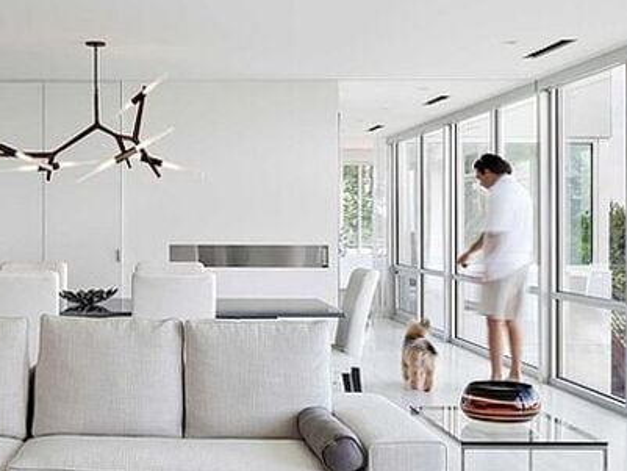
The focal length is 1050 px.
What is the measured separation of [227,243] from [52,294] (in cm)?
344

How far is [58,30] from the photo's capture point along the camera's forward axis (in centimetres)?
631

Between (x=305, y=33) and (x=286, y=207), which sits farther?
(x=286, y=207)

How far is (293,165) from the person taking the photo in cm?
888

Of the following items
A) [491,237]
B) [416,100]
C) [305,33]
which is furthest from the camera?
[416,100]

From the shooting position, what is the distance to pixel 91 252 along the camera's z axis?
28.1ft

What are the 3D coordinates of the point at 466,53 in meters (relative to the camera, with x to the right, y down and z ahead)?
(1.02, -1.24, 7.59)

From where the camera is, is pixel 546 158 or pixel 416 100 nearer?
pixel 546 158

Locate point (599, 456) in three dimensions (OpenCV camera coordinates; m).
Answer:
(1.49, 1.18, 5.94)

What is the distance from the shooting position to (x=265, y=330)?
4.10 metres

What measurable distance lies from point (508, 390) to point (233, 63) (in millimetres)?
4373

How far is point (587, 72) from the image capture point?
26.4ft

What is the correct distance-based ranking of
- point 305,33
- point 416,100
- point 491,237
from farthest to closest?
point 416,100
point 491,237
point 305,33

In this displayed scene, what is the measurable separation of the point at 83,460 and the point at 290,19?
3.41 m

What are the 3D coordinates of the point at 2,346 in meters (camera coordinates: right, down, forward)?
(-1.18, 0.42, 3.89)

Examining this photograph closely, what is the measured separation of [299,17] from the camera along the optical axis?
6.12m

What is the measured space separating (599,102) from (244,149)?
2687mm

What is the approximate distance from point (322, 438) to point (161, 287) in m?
2.14

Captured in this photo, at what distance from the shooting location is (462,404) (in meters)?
4.10

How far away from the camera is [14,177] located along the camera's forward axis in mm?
8430

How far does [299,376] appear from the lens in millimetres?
4021

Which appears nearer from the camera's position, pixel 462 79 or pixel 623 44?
pixel 623 44

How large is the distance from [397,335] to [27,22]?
6.64 meters
